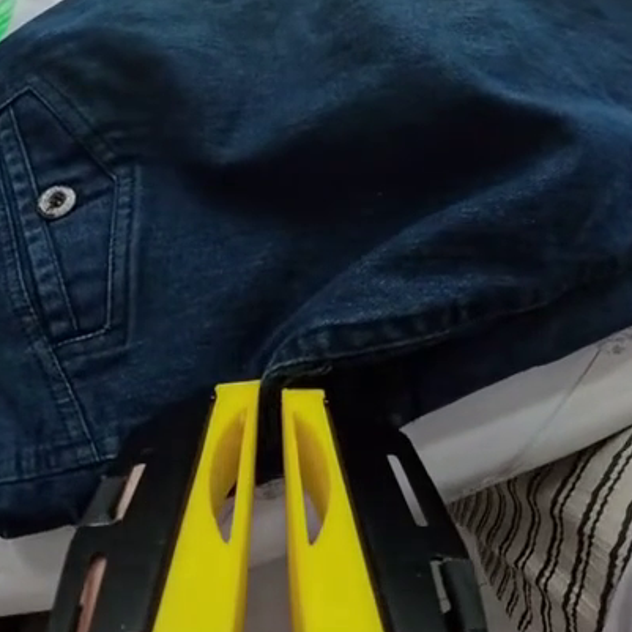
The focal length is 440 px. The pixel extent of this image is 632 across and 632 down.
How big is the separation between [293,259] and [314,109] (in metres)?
0.07

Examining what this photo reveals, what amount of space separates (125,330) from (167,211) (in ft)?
0.19

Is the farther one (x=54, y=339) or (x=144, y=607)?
(x=54, y=339)

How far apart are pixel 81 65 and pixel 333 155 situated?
140 millimetres

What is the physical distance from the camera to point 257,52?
193 mm

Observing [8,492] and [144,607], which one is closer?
[144,607]

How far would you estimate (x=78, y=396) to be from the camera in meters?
0.18

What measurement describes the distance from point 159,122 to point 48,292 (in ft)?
0.32

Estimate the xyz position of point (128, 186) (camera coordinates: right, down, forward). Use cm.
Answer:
(-8.8, -6.4, 19.8)

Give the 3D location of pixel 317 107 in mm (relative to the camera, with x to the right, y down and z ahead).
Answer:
(2, -88, 180)

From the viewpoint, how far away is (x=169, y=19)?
7.71 inches

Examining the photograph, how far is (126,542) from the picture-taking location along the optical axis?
6.9 cm

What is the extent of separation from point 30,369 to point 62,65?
15.9 centimetres

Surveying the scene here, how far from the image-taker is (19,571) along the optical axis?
8.41 inches

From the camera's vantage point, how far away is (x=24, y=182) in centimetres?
19.2

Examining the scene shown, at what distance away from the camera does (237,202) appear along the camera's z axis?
19.8cm

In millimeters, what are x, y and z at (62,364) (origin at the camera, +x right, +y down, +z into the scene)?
(-118, 20, 185)

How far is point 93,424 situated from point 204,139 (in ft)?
0.46

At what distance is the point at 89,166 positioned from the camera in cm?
19.8

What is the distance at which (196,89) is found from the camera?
0.19m

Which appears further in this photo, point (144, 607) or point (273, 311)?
point (273, 311)
